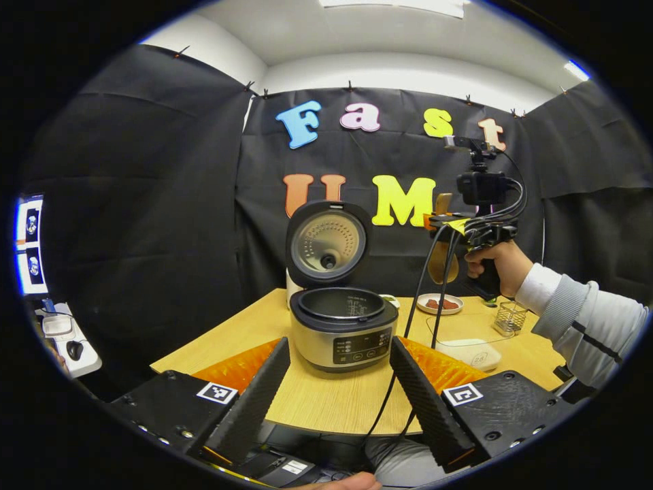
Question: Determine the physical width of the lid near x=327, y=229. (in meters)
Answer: 0.208

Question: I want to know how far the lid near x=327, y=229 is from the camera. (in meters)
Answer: 0.528

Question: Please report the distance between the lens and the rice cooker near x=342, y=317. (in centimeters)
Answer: 38.7

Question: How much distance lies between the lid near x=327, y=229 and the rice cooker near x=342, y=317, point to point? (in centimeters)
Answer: 24.8

